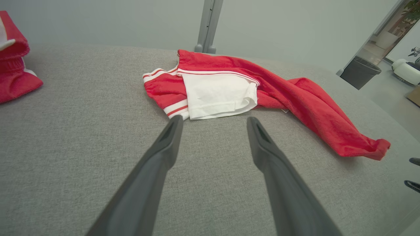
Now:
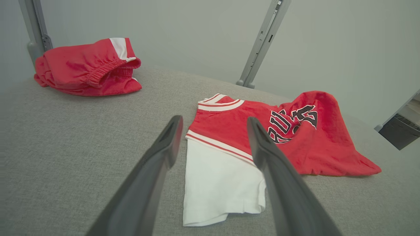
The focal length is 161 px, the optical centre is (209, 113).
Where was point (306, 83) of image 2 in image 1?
[269, 37]
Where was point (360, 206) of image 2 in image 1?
[339, 170]
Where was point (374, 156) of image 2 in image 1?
[344, 107]
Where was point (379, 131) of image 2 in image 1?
[341, 75]
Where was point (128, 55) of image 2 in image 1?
[8, 38]
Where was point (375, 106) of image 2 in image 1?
[335, 51]
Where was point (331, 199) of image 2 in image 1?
[310, 172]
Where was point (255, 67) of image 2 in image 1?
[211, 27]
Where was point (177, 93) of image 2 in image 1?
[102, 79]
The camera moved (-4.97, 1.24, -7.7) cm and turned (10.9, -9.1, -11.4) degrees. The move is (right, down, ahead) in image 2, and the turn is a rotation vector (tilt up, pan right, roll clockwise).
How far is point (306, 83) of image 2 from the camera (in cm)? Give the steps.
Same point in image 1: (269, 37)
Lens distortion: small
Without the rotation = (269, 37) rotated by (-10.9, 9.1, 11.4) degrees = (307, 83)
Disparity in x = 307 − 306 = 1 px, too small to triangulate
Depth by eye ≈ 90.9 cm
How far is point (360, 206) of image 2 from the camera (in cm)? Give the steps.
Same point in image 1: (339, 170)
Lens distortion: too large to triangulate
Depth by eye ≈ 26.7 cm
